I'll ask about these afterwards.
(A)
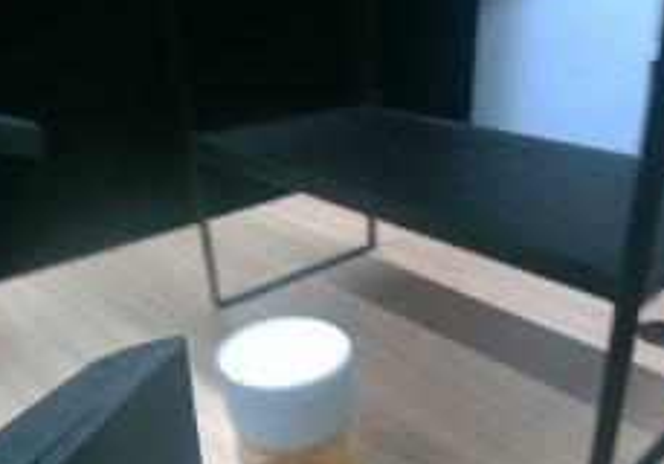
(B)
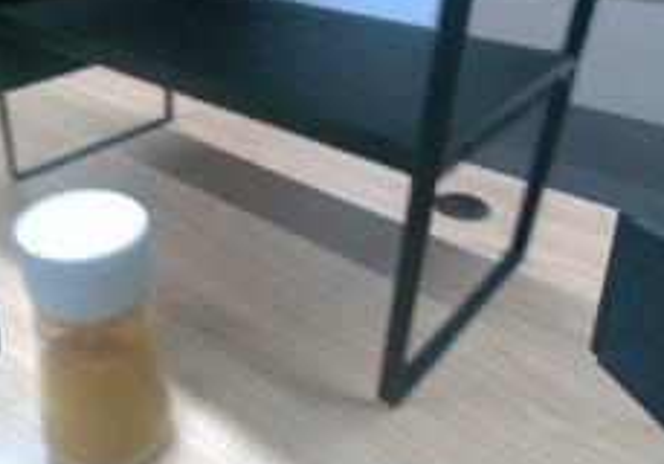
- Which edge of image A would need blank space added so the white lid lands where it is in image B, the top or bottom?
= bottom
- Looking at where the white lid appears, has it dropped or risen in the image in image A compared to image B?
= dropped
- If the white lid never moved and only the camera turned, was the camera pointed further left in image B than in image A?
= no
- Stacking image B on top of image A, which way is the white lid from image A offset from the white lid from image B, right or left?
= right
